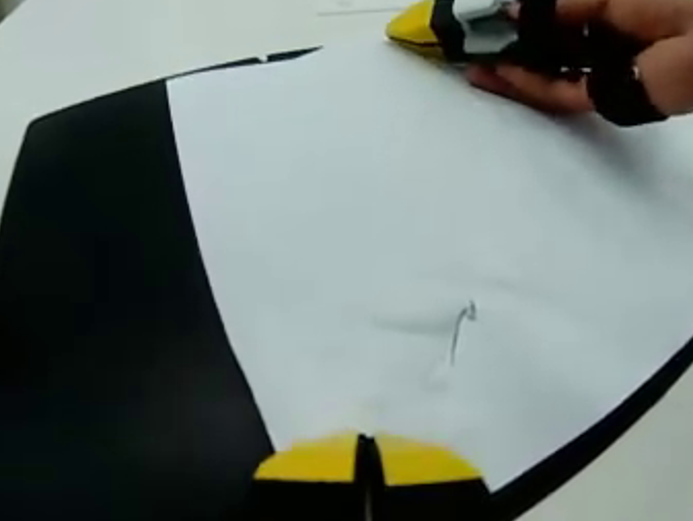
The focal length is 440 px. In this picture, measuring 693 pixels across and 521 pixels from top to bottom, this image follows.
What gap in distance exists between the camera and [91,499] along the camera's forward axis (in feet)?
0.346

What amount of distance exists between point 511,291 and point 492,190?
60 mm

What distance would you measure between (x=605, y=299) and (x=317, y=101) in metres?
0.192

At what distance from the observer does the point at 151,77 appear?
0.923ft

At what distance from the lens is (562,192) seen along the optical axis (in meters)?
0.196

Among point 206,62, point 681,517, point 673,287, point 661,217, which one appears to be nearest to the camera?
point 681,517

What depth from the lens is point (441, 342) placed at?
0.477ft

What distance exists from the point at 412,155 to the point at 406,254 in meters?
0.067

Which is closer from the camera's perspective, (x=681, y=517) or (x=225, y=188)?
(x=681, y=517)

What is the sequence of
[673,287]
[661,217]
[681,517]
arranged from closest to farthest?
1. [681,517]
2. [673,287]
3. [661,217]

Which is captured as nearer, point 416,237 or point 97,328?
point 97,328

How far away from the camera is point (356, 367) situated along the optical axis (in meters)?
0.140

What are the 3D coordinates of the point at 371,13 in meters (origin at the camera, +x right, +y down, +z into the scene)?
(0.023, -0.249, 0.387)

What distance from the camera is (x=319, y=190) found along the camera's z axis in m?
0.196

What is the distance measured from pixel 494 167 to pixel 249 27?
272mm

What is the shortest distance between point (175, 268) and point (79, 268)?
0.157 ft

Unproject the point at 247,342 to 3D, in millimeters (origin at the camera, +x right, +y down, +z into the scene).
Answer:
(-34, 28, 145)

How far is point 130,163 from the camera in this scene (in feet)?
0.694

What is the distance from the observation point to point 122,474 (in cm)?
11.2

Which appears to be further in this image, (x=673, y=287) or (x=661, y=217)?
(x=661, y=217)

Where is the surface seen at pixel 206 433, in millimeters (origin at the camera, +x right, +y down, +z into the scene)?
(-45, 55, 126)

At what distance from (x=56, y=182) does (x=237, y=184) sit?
0.367ft

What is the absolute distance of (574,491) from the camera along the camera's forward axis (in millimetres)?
113
